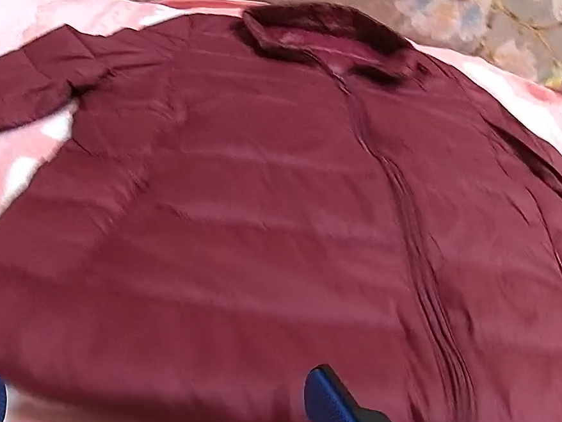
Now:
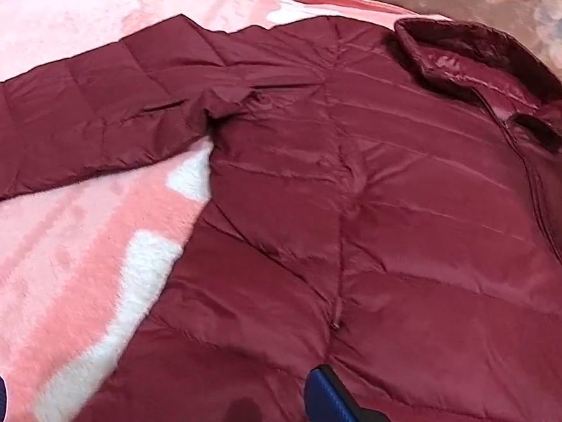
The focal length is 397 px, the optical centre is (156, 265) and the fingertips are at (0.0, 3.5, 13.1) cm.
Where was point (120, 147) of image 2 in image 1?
[12, 114]
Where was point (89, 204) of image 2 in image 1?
out of view
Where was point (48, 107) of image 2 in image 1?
out of view
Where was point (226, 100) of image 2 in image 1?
[85, 76]
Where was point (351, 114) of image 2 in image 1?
[188, 79]
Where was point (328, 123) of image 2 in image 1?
[164, 84]
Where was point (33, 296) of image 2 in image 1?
out of view
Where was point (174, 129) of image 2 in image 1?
[50, 99]
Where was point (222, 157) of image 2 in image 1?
[79, 111]
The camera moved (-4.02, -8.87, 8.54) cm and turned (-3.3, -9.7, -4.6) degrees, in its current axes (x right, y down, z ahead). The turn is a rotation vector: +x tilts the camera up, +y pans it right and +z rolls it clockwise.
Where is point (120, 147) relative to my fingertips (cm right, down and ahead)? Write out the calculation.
Match in image 1: (12, 114)
Lens distortion: too large to triangulate
Depth by eye ≈ 25.4 cm
Right of the camera ≈ -2.4 cm
Down from the camera ≈ -7.8 cm
Offset = (right, down, depth) - fingertips = (-2.4, -7.8, 25.4) - (0.0, 3.5, 13.1) = (-2.4, -11.3, 12.3) cm
Is that point where the fingertips would close? no
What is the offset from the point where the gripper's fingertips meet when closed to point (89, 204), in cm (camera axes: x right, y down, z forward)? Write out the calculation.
Match in image 1: out of view, so can't triangulate
Depth by eye ≈ 23.2 cm
Right of the camera = (x - centre x) * depth / focal length = (89 - 156) * 23.2 / 397 = -3.9 cm
Down from the camera = (y - centre y) * depth / focal length = (204 - 265) * 23.2 / 397 = -3.6 cm
Offset = (right, down, depth) - fingertips = (-3.9, -3.6, 23.2) - (0.0, 3.5, 13.1) = (-3.9, -7.1, 10.1) cm
Is that point where the fingertips would close? no
